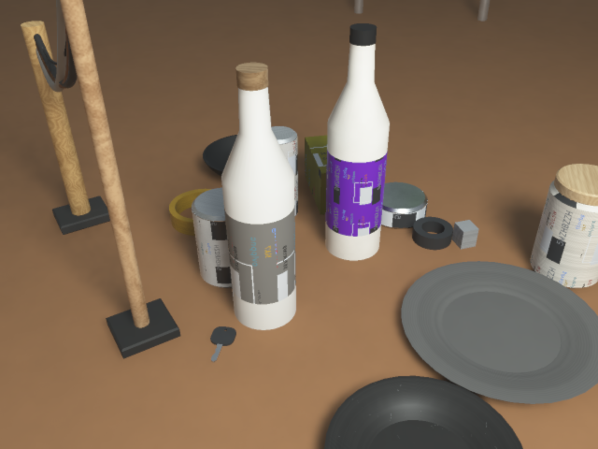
Q: Straight-line distance, the block located at column 464, row 234 to the point at column 316, row 185?
A: ~0.233 meters.
Q: What's the depth of the can located at column 403, row 205 in this frame?
A: ~0.840 meters.
Q: In this picture, how far from the camera is the point at column 339, row 442?
A: ~0.536 meters.
Q: From the camera, how far is the plate located at column 503, row 332?
A: ~0.670 meters.
Q: Of the point at column 522, row 353 and the block located at column 464, row 234, which is a longer way from the camera?
A: The block located at column 464, row 234.
